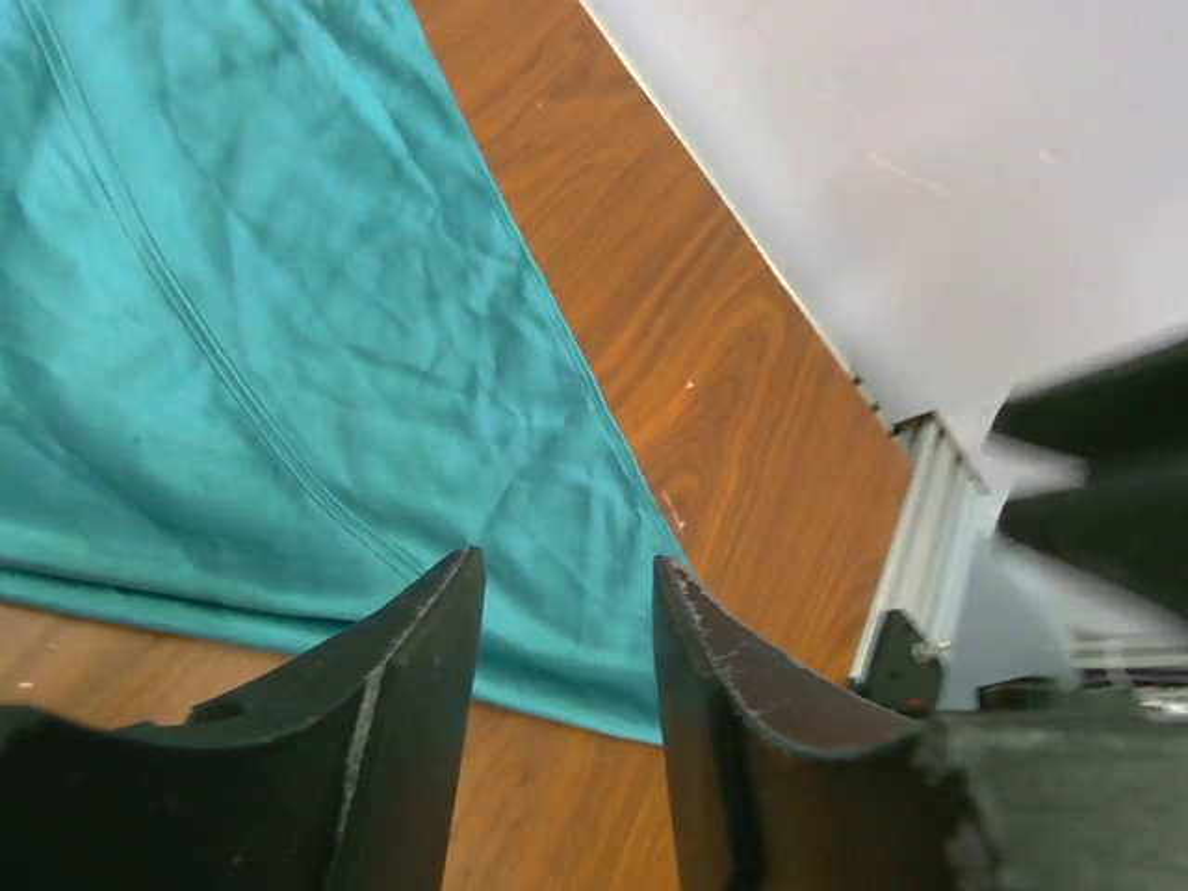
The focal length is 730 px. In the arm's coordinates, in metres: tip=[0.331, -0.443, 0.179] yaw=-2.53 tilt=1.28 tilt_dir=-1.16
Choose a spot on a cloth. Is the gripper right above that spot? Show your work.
Cloth: at (294, 372)
Spot straight below the gripper: (332, 646)
Gap right in the picture: about -0.031 m
Gap up in the picture: about 0.104 m
Picture right, in the arm's axes = (cos(yaw), sin(yaw)) = (cos(-2.53), sin(-2.53)) = (-0.819, -0.574)
Picture up, in the arm's axes = (-sin(yaw), cos(yaw)) = (0.574, -0.819)
Move = gap right * picture right + gap up * picture up = -0.031 * (-0.819, -0.574) + 0.104 * (0.574, -0.819) = (0.085, -0.067) m
Goal = tip + move = (0.331, -0.443) + (0.085, -0.067) = (0.416, -0.510) m
Distance to move = sqrt(0.085^2 + (-0.067)^2) = 0.108 m
Lined up (within 0.02 m)? 0.108 >= 0.02, so no
